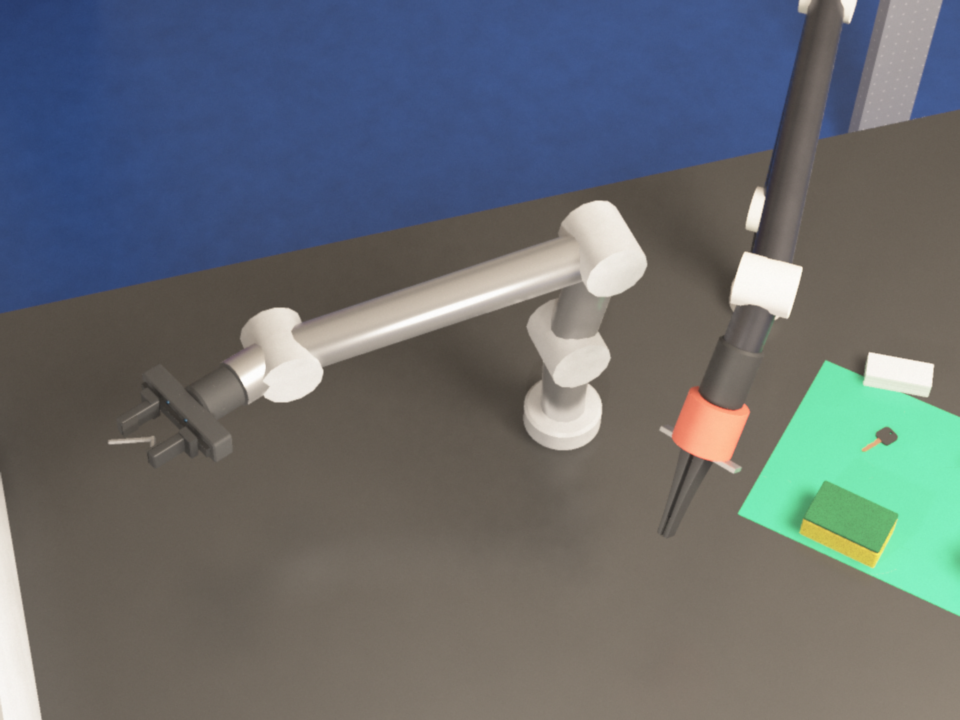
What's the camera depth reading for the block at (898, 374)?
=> 7.7 feet.
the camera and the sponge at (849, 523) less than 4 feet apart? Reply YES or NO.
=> NO.
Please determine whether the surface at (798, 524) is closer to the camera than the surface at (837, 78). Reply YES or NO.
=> YES.
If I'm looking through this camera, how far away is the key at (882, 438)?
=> 7.5 feet.
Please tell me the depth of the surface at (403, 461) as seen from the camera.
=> 7.5 feet.
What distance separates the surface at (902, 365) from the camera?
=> 7.7 feet.
